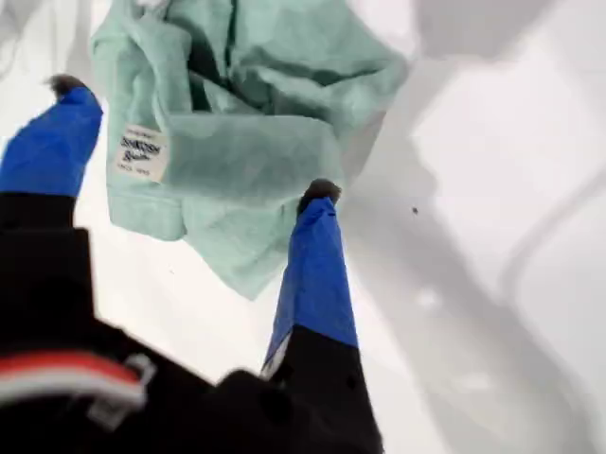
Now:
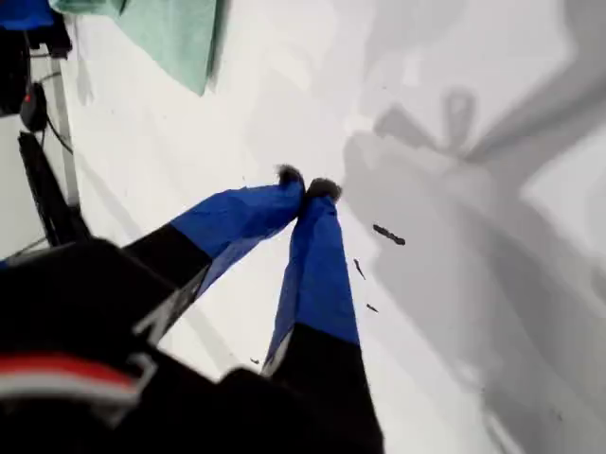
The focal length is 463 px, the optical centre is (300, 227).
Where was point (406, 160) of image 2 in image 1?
[456, 379]
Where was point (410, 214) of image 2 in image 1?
[455, 409]
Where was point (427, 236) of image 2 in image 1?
[466, 425]
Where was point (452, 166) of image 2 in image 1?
[491, 392]
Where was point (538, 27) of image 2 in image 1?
[557, 340]
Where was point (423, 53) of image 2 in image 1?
[477, 325]
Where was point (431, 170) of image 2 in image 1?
[475, 390]
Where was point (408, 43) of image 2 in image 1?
[466, 316]
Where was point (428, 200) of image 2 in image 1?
[470, 405]
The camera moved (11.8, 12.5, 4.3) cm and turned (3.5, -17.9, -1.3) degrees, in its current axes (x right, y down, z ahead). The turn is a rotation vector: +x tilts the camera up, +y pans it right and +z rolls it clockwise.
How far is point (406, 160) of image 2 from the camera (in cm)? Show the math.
Match in image 1: (456, 379)
Lens distortion: small
Without the rotation = (456, 379) rotated by (-3.5, 17.9, 1.3) degrees = (645, 448)
Shift in y = 448 - 160 = 288 px
Pixels from centre = 448 - 227 = 221 px
Depth = (focal length * move down - pixels from centre * move ahead) / shift = (463 * 12.5 - 221 * 4.3) / 288 = (5787.5 - 950.3) / 288 = 4837.2 / 288 = 16.8 cm
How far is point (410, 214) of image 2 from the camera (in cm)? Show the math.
Match in image 1: (455, 409)
Lens distortion: small
Without the rotation = (455, 409) rotated by (-3.5, 17.9, 1.3) degrees = (644, 485)
Shift in y = 485 - 214 = 271 px
Pixels from centre = 485 - 227 = 258 px
Depth = (focal length * move down - pixels from centre * move ahead) / shift = (463 * 12.5 - 258 * 4.3) / 271 = (5787.5 - 1109.4) / 271 = 4678.1 / 271 = 17.3 cm
